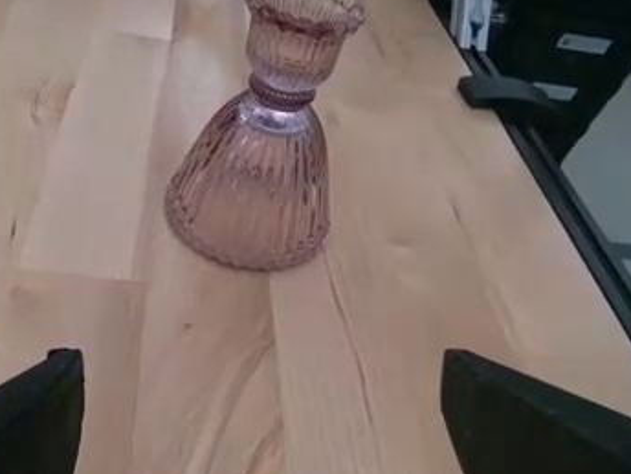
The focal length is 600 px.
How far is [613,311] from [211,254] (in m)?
0.17

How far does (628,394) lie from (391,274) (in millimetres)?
97

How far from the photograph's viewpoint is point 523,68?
0.57 m

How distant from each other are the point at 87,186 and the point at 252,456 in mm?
132

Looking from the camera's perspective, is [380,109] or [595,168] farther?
[595,168]

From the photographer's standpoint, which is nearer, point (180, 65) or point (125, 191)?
point (125, 191)

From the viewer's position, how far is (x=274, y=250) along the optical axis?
23.1cm

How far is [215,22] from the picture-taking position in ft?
1.24

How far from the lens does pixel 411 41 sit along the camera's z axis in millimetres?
432

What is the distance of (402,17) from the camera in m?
0.46

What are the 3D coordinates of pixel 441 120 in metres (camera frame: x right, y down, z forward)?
(0.069, -0.066, 0.360)

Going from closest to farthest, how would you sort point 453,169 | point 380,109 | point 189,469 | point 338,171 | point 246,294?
point 189,469
point 246,294
point 338,171
point 453,169
point 380,109

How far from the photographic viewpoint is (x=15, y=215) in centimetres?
21.5

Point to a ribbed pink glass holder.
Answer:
(266, 133)

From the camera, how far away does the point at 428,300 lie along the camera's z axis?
24.6 centimetres

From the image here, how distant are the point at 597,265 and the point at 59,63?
0.28 m

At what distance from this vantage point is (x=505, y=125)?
1.223ft

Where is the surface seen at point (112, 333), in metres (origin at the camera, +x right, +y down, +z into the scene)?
(-0.068, 0.032, 0.190)
